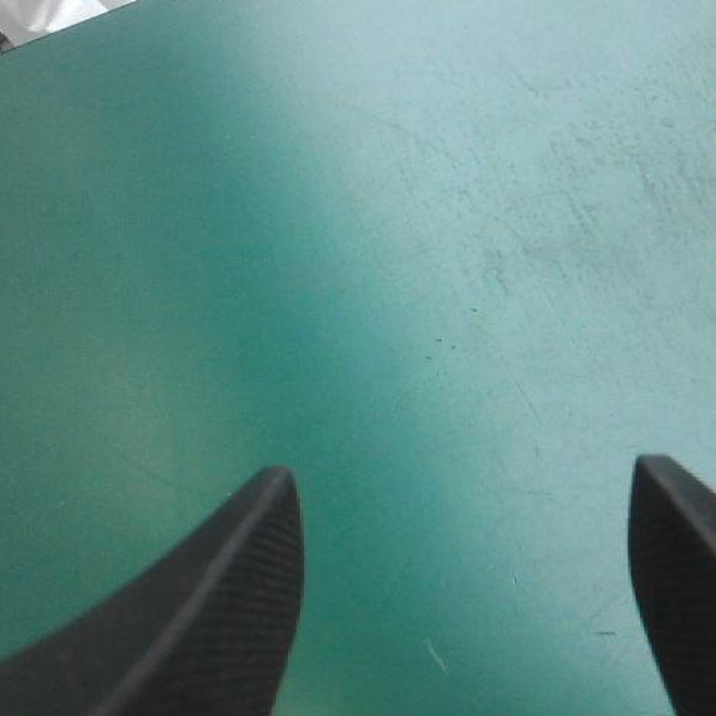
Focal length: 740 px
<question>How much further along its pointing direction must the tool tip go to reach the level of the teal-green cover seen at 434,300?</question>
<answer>The teal-green cover seen at 434,300 is 349 mm ahead.</answer>
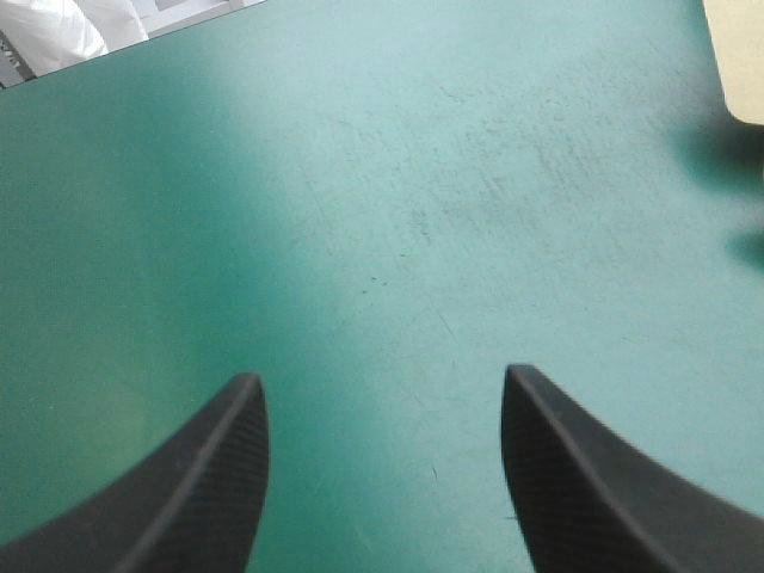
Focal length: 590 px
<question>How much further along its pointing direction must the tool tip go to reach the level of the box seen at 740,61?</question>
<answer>The box seen at 740,61 is 352 mm ahead.</answer>
